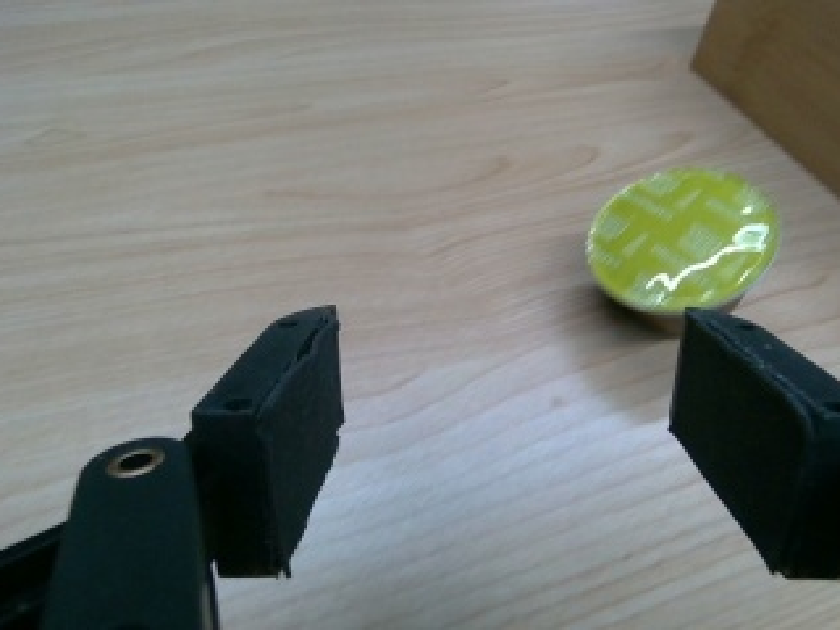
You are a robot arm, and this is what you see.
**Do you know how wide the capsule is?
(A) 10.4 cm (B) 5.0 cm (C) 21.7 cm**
B

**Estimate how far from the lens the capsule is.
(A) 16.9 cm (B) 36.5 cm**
A

